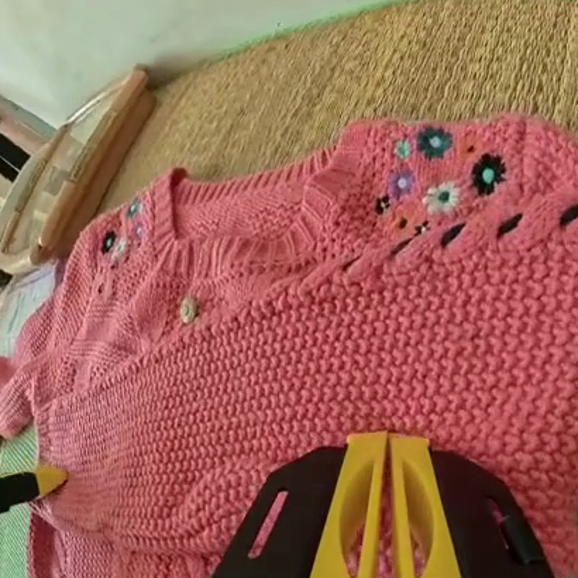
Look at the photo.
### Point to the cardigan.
(379, 326)

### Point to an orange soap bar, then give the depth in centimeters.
Not in view.

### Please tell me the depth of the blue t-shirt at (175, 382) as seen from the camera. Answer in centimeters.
Can't see any blue t-shirt.

